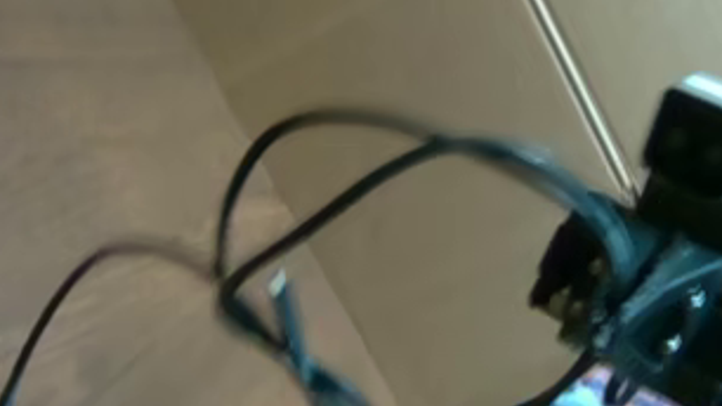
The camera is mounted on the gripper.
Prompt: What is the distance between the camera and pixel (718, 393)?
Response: 31.7 cm.

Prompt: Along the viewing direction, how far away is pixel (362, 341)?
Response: 112.8 cm.

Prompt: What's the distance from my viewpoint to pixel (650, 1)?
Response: 95.7 cm.

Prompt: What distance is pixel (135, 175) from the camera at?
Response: 79.8 cm.

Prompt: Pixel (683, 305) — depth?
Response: 30.5 cm.

